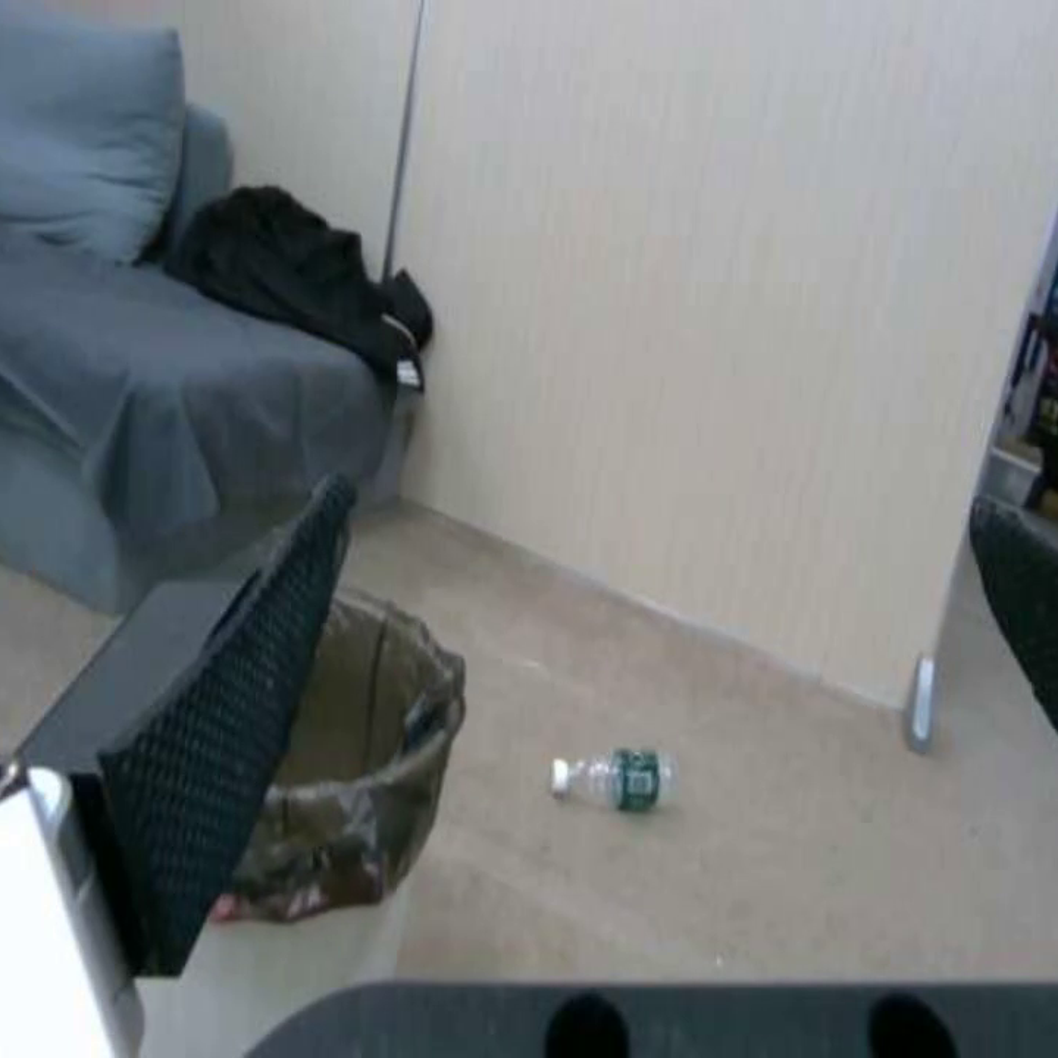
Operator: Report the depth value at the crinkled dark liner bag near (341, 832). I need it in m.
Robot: The camera is 0.44 m from the crinkled dark liner bag near (341, 832).
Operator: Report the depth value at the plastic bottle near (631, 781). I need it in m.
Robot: The camera is 0.97 m from the plastic bottle near (631, 781).
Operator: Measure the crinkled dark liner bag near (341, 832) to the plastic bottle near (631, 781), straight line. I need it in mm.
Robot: Roughly 579 mm.
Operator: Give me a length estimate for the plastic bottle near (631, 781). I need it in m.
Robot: Probably 0.17 m.
